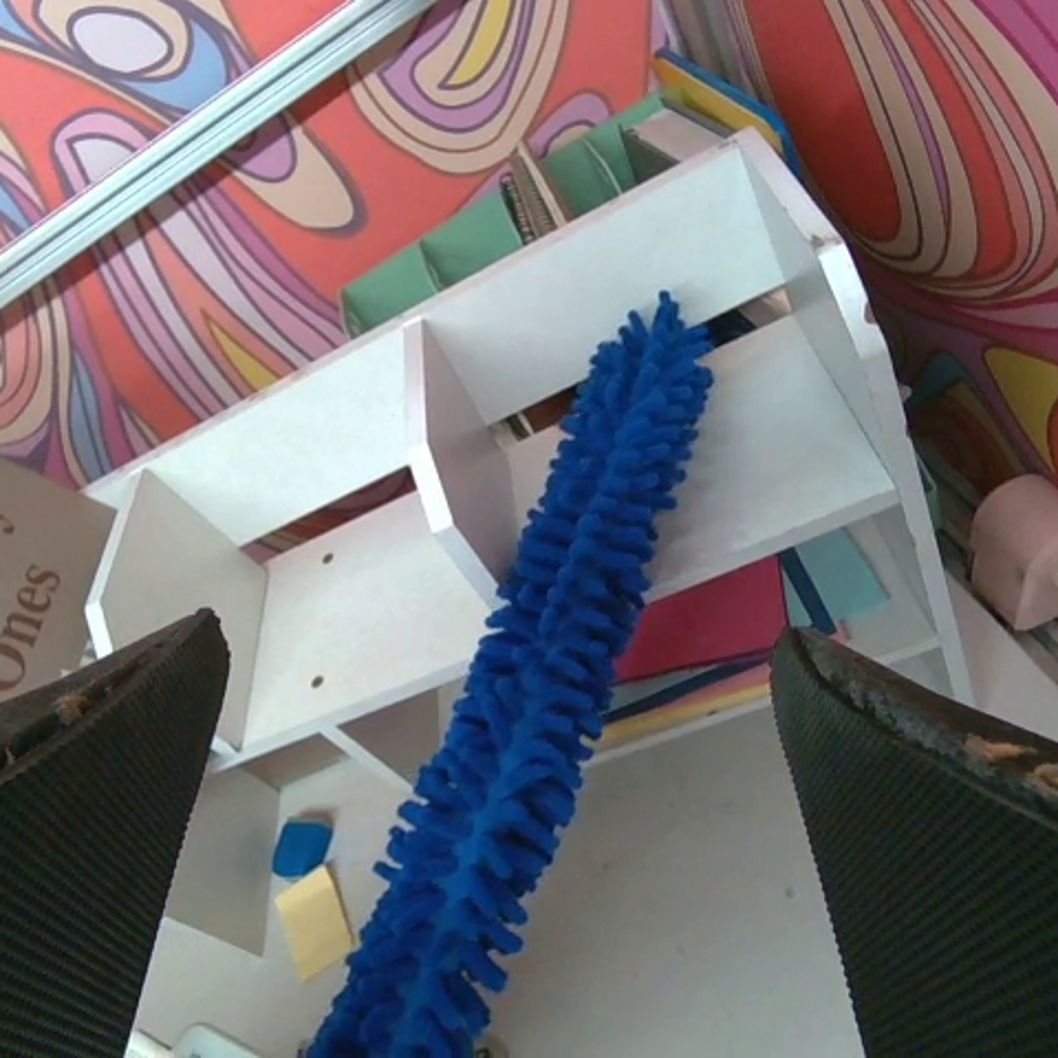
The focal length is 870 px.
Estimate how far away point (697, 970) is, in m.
0.540
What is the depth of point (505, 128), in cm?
70.8
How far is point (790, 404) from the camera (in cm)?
44.5
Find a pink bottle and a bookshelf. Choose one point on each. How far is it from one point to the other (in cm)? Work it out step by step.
Pink bottle: at (1041, 571), depth ≈ 53.6 cm
Bookshelf: at (349, 629), depth ≈ 50.6 cm
Difference in the image plane ≈ 42.3 cm
Depth difference = 53.6 - 50.6 = 3.0 cm
Straight-line distance = √(difference in the image plane² + depth difference²) = √(42.3² + 3.0²) = 42.4 cm
